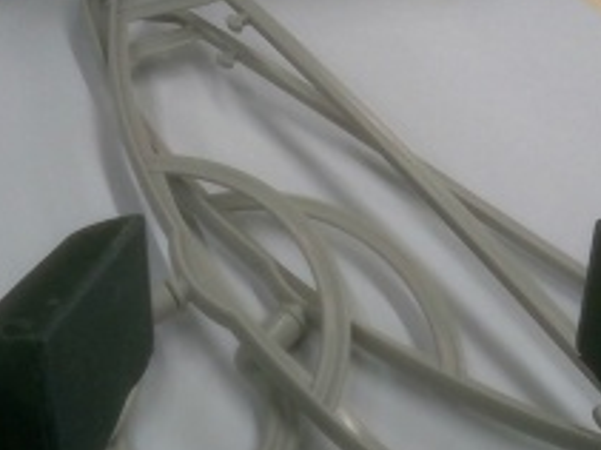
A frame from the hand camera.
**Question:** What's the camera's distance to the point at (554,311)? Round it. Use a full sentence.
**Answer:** The point at (554,311) sits 24 centimetres from the camera.

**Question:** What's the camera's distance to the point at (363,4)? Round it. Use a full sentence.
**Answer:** The point at (363,4) sits 40 centimetres from the camera.

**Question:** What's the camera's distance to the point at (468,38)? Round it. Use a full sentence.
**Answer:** The point at (468,38) sits 39 centimetres from the camera.

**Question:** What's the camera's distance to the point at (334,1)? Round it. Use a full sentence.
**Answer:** The point at (334,1) sits 39 centimetres from the camera.

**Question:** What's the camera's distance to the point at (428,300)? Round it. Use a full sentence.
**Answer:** The point at (428,300) sits 24 centimetres from the camera.

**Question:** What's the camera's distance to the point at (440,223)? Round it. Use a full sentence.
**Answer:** The point at (440,223) sits 28 centimetres from the camera.

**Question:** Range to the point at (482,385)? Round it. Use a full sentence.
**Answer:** The picture puts the point at (482,385) at a depth of 22 centimetres.

